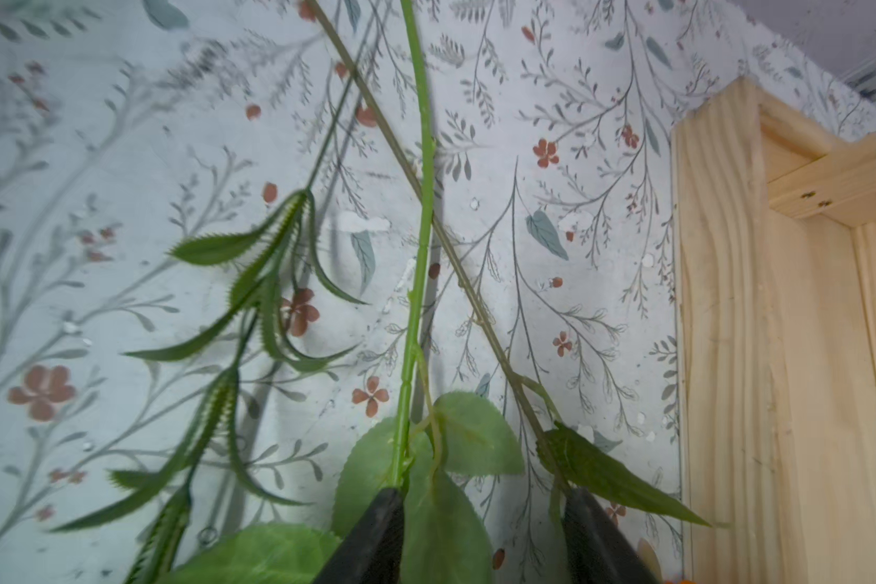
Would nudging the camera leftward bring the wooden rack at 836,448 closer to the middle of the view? no
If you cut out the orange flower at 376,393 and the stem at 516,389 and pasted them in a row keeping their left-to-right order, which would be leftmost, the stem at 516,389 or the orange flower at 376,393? the orange flower
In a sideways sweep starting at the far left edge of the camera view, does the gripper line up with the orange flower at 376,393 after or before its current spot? before
